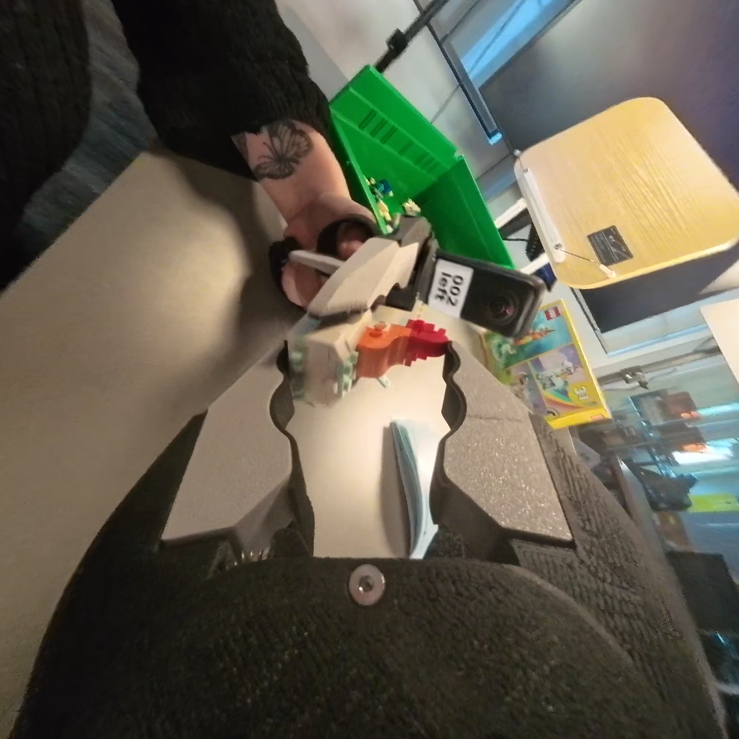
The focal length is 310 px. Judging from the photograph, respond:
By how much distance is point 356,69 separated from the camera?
2149mm

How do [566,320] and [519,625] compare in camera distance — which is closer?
[519,625]

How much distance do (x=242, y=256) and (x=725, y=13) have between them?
1697 millimetres

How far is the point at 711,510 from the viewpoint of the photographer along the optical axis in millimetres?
4107

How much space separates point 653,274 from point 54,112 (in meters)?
2.322

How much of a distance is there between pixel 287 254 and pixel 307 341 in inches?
5.38

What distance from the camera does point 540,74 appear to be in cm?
109.7

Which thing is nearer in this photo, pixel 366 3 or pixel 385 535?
pixel 385 535

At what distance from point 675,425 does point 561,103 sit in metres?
5.457

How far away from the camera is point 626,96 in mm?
1118

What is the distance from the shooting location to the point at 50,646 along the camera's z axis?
4.7 centimetres

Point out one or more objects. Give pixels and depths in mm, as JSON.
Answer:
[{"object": "green bin", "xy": [400, 152], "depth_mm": 431}, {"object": "yellow lego box", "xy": [552, 368], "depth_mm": 475}, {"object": "open booklet", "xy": [412, 480], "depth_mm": 272}, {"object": "grey table", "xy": [120, 320], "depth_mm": 166}]

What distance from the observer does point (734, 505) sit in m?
4.012

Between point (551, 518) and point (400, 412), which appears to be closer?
point (551, 518)

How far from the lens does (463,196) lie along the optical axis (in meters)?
0.525

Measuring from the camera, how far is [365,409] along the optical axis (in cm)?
28.2

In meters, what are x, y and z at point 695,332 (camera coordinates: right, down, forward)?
(4.240, -0.478, 4.030)

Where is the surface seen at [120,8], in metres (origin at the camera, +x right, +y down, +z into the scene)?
(-0.173, -0.251, 0.215)
